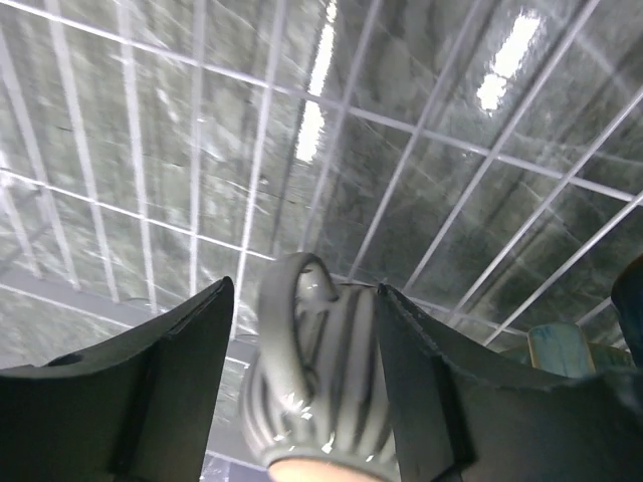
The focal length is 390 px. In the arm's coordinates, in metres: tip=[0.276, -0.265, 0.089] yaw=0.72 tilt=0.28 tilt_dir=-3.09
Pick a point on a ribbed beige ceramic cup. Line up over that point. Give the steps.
Ribbed beige ceramic cup: pixel (316, 386)
Where the gripper would land: (304, 290)
Error right in the picture ~ 0.011 m
Error up in the picture ~ -0.020 m
Picture right, in the arm's axes = (cos(yaw), sin(yaw)) = (cos(0.72), sin(0.72)) = (0.752, 0.659)
Picture up, in the arm's axes = (-sin(yaw), cos(yaw)) = (-0.659, 0.752)
Move = error right * picture right + error up * picture up = 0.011 * (0.752, 0.659) + (-0.020) * (-0.659, 0.752) = (0.021, -0.008) m
Target = tip + move = (0.276, -0.265) + (0.021, -0.008) = (0.297, -0.273) m
Length of the move = sqrt(0.021**2 + (-0.008)**2) = 0.022 m
Lined up before moving (within 0.02 m)? 0.022 >= 0.02, so no
